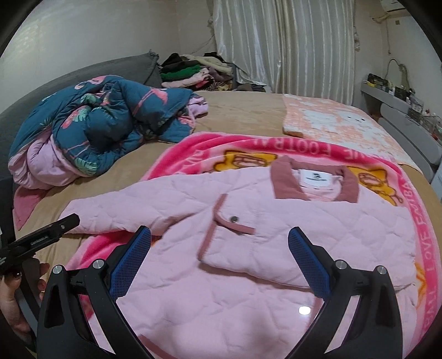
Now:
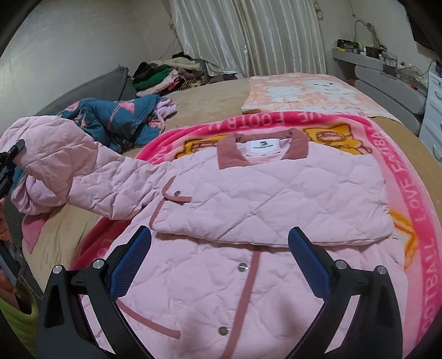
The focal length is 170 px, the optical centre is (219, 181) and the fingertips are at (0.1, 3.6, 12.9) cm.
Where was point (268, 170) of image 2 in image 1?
[330, 210]
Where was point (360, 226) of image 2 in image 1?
[398, 274]
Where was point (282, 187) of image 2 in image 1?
[345, 232]
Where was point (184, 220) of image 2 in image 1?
[250, 258]
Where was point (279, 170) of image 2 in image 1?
[340, 212]
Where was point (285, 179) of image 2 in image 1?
[347, 224]
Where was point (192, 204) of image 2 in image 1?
[256, 238]
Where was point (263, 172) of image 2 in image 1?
[327, 212]
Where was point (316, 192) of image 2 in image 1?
[370, 241]
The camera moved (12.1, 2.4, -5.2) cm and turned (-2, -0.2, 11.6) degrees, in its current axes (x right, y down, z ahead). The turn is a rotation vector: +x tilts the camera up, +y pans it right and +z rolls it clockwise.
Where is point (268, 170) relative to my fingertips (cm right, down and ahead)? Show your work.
In image 1: (330, 210)
Lens distortion: too large to triangulate
Depth by eye ~ 31.3 cm
Right of the camera = (x - centre x) * depth / focal length = (268 - 219) * 31.3 / 170 = 9.0 cm
Down from the camera = (y - centre y) * depth / focal length = (170 - 181) * 31.3 / 170 = -2.0 cm
From the fingertips = (right, down, depth) - fingertips = (9.0, -2.0, 31.3) - (0.1, 3.6, 12.9) = (8.9, -5.6, 18.4) cm
Between the fingers? no
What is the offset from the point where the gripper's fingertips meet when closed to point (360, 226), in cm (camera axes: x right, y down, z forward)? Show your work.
In image 1: (398, 274)
Lens distortion: too large to triangulate
Depth by eye ~ 18.2 cm
Right of the camera ~ 20.9 cm
Down from the camera ~ 6.7 cm
From the fingertips = (right, down, depth) - fingertips = (20.9, 6.7, 18.2) - (0.1, 3.6, 12.9) = (20.8, 3.1, 5.3) cm
Between the fingers? no
